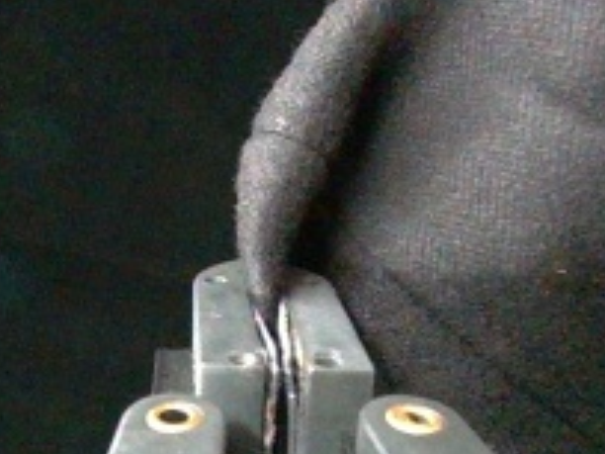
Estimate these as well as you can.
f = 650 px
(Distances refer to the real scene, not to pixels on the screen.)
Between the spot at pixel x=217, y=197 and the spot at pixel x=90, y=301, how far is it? 0.33 m.
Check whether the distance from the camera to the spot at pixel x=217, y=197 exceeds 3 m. No.
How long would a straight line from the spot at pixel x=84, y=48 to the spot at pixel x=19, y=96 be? 0.15 m.
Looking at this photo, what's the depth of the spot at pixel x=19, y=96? 1.10 m.
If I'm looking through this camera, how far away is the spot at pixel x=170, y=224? 1.27 m.
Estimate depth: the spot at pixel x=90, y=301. 1.23 m.
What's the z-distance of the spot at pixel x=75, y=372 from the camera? 1.24 m.
